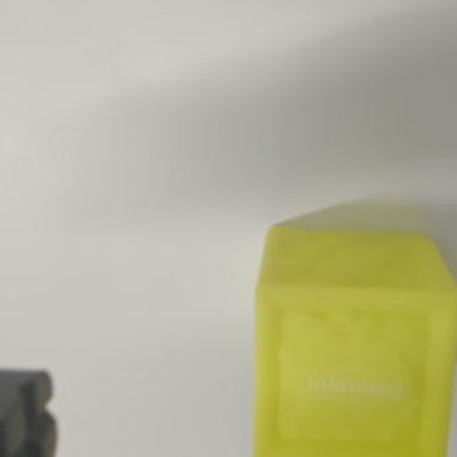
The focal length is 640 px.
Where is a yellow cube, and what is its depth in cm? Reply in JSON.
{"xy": [359, 309], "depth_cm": 16.7}
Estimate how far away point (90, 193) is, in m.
0.212
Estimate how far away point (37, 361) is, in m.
0.230
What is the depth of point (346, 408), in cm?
17.5
